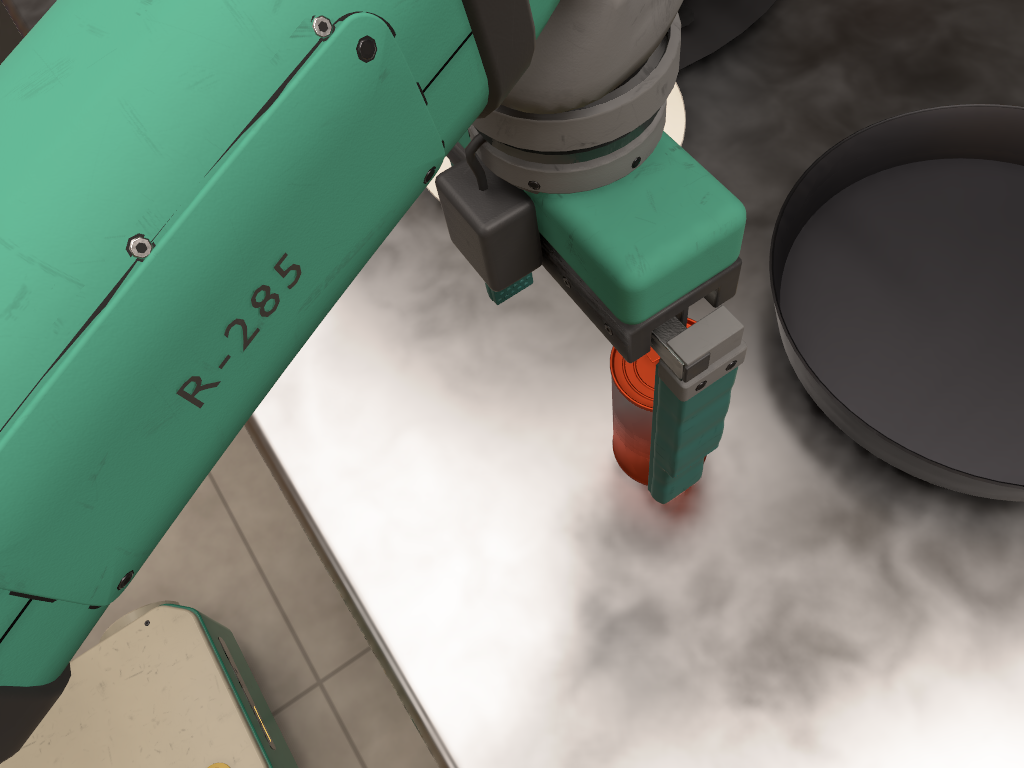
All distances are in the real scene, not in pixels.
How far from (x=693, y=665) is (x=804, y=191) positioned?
0.363m

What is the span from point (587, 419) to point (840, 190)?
0.936ft

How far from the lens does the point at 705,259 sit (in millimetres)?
268

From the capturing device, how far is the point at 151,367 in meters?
0.142

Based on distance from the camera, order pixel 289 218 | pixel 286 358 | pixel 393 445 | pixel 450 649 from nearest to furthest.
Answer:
pixel 289 218
pixel 286 358
pixel 450 649
pixel 393 445

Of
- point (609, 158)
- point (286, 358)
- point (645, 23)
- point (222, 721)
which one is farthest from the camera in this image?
point (222, 721)

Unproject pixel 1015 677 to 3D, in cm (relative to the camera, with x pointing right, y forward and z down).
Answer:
(30.4, 53.1, 17.7)

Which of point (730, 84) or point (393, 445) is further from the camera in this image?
point (730, 84)

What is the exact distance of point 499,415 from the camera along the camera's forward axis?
2.147 ft

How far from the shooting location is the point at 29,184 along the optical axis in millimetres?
131

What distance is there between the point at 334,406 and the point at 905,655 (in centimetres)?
42.9

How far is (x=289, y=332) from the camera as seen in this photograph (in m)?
0.168

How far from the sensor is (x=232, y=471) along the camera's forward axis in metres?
1.675

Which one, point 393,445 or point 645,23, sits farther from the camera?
point 393,445

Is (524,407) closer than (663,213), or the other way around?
(663,213)

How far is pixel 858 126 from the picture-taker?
2.446 feet

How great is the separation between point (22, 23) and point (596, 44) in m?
0.962

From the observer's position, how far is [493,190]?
28.6 cm

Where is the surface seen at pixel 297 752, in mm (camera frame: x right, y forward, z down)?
(-347, 1419, 595)

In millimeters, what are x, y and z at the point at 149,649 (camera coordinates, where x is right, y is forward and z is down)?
(-537, 1302, 394)

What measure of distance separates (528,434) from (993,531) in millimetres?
316

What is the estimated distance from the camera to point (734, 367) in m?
0.302

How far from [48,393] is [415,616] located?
48.5 cm
